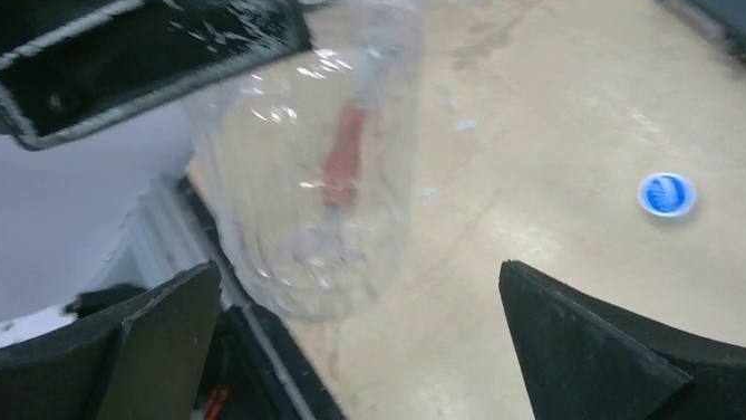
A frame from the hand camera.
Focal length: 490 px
<question>Would a 200 mm advance of the TCP along its approach vector fall short of the blue cap @ (666,190)?
1: Yes 2: No</question>
<answer>2: No</answer>
<question>Am I to the right of the blue cap @ (666,190), meaning I should slide left?
1: Yes 2: No</question>
<answer>2: No</answer>
